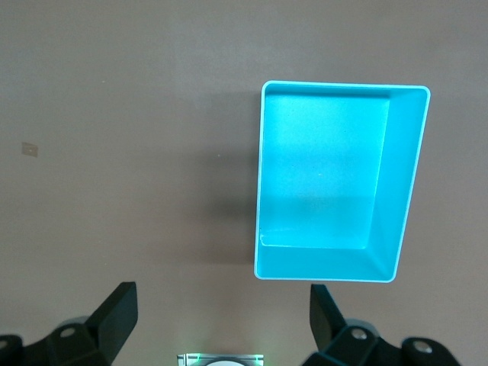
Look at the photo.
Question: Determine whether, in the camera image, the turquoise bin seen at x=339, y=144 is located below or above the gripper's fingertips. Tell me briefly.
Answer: In the camera image, the turquoise bin seen at x=339, y=144 is above the gripper's fingertips.

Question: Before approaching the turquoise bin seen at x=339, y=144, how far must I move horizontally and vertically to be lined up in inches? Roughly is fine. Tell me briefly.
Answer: 7 in right and 3 in up, roughly.

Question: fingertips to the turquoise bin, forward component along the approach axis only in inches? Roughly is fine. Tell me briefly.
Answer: About 15 in along the axis.

